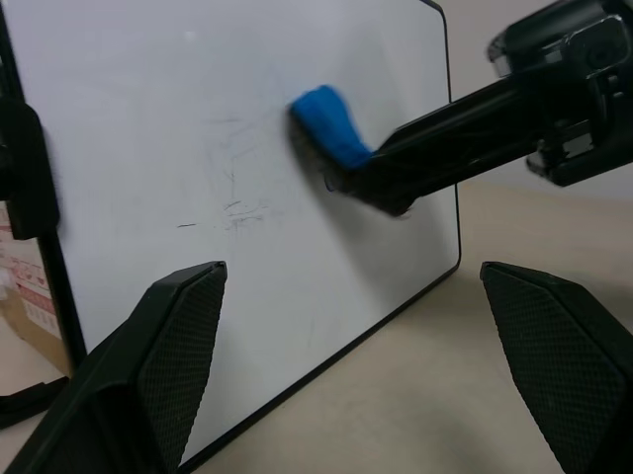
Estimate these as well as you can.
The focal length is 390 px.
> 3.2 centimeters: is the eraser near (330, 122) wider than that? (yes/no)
No.
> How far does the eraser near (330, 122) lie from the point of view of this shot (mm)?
159 millimeters.
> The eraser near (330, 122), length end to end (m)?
0.038 meters.
